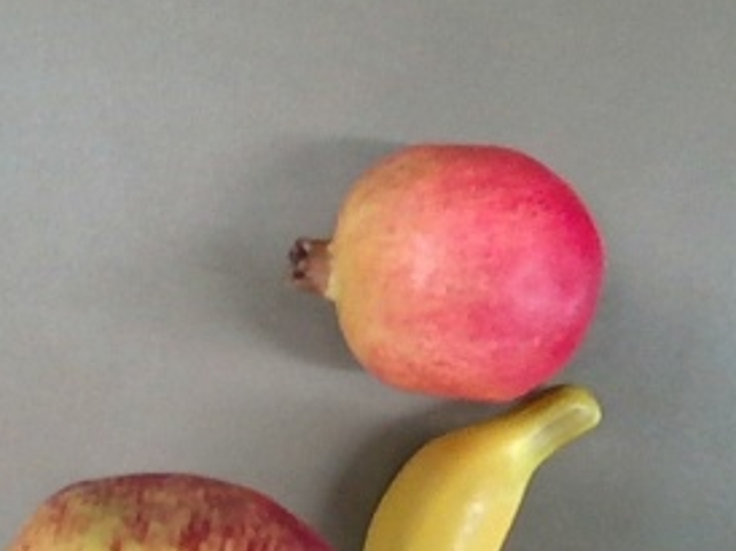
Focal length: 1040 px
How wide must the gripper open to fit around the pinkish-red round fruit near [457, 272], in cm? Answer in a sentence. To fit around the pinkish-red round fruit near [457, 272], the fingers should spread 7.6 cm.
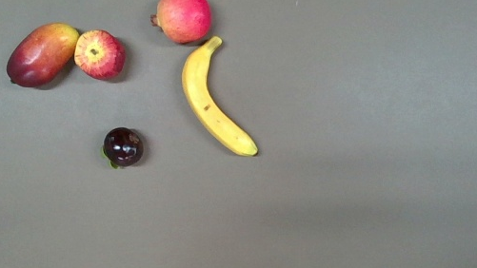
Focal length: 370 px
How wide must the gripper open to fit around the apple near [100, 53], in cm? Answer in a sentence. To fit around the apple near [100, 53], the fingers should spread 7.3 cm.
